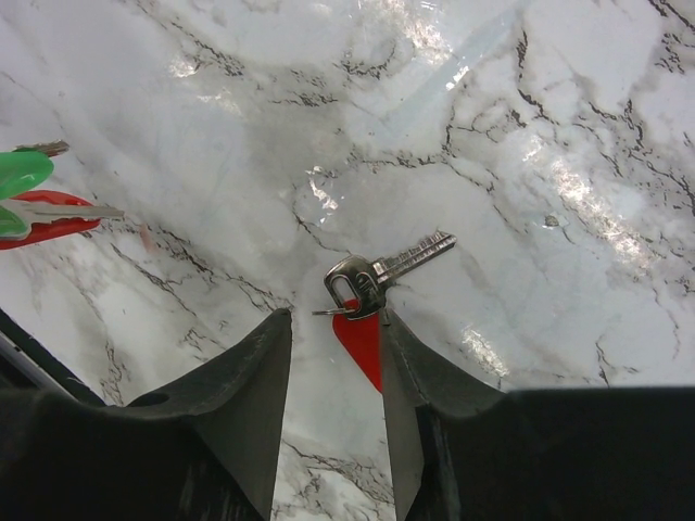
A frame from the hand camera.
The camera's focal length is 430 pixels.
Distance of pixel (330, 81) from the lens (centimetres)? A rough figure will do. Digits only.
15
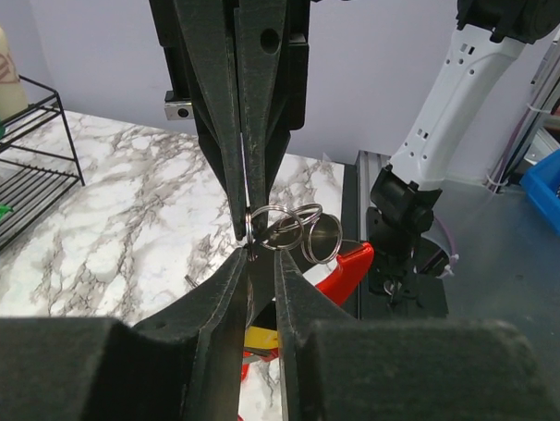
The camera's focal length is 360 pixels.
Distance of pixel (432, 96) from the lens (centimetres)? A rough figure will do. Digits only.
44
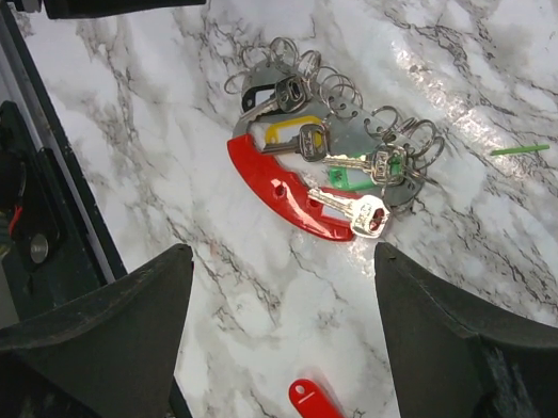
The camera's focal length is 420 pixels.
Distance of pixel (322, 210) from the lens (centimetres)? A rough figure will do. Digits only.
27
